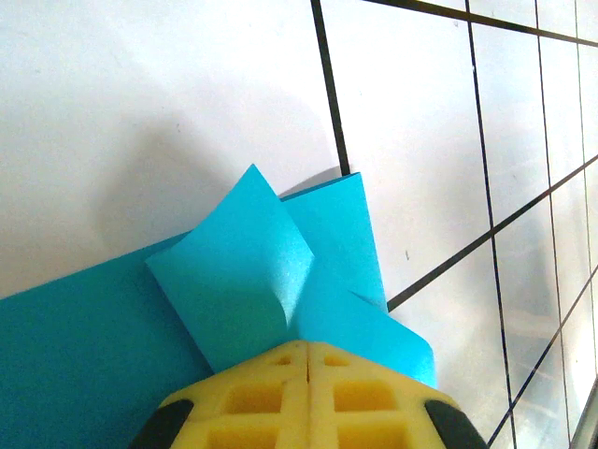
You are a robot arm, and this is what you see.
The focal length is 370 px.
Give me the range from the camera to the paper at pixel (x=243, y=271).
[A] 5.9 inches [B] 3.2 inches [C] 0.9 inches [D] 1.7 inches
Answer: B
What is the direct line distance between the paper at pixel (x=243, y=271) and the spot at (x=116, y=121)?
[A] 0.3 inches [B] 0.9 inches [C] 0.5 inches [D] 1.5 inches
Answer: D
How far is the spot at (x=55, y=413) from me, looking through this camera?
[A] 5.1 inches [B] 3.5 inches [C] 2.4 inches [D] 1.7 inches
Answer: C
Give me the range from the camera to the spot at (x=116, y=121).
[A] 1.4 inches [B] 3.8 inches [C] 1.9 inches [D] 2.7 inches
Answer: D
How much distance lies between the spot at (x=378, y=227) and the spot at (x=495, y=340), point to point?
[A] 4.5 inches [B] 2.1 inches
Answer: A
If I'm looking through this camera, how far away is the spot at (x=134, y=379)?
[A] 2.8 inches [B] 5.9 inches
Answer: A
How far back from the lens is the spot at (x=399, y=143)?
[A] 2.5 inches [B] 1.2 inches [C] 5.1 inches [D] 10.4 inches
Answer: C
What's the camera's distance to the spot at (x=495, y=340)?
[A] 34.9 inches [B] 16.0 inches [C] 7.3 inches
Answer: C
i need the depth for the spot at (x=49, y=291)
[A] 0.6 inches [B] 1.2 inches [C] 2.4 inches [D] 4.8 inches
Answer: C
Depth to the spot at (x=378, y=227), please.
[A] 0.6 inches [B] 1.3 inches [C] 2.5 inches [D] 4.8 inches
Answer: D
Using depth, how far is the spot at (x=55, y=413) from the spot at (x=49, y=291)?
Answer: 0.8 inches.
